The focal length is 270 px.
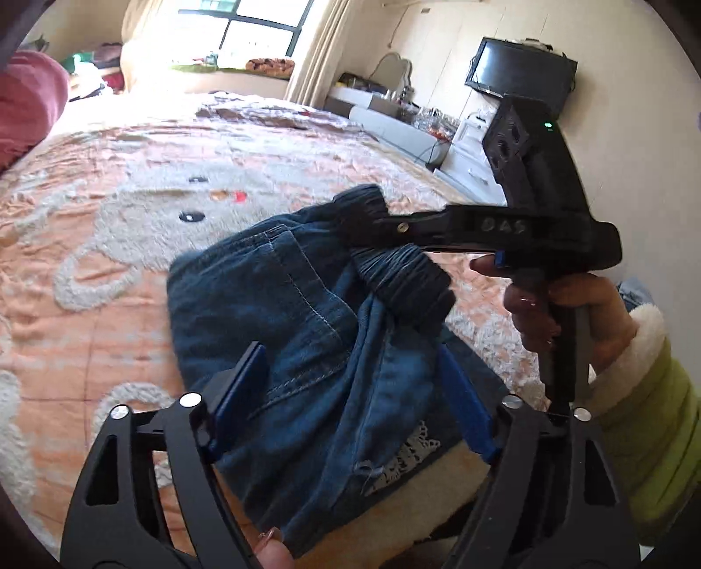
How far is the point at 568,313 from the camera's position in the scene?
0.418 ft

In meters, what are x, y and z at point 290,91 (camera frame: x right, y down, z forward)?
(-0.616, -1.945, 2.252)

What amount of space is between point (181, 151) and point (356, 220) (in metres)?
0.457

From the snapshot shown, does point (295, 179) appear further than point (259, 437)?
Yes

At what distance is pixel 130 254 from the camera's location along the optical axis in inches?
7.22

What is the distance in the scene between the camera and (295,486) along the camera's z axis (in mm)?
89

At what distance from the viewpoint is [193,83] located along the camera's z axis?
1782 mm

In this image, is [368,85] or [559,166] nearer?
[559,166]

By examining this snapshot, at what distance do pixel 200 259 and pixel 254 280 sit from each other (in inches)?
1.73

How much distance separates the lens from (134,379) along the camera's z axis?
0.363 ft

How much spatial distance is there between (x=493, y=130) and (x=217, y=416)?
0.763 ft

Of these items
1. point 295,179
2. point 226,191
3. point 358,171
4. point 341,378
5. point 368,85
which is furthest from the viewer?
point 368,85

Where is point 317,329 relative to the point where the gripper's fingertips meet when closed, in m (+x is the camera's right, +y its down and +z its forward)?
(-0.016, -0.009, 0.005)

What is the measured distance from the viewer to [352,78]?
92.83 inches

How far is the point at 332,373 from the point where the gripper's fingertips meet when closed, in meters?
0.015

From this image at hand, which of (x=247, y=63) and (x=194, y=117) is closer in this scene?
(x=194, y=117)

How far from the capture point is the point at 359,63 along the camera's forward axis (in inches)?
91.24

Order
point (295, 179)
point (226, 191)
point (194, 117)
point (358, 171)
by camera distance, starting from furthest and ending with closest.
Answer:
point (194, 117)
point (358, 171)
point (295, 179)
point (226, 191)

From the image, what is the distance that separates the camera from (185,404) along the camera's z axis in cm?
6.6

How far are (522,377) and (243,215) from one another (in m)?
0.347

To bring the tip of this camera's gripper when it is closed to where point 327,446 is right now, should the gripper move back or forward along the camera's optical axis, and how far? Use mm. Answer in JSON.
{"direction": "back", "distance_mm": 28}

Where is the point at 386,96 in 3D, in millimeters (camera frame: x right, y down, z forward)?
(352, -1749, 2140)

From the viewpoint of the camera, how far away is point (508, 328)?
0.273m

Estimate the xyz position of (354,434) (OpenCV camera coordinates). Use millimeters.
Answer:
(2, 68, 104)

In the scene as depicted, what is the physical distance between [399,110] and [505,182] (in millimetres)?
2407

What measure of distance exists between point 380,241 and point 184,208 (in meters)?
0.243

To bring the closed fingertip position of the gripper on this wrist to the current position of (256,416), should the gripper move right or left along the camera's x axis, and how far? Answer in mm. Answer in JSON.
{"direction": "left", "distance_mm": 41}
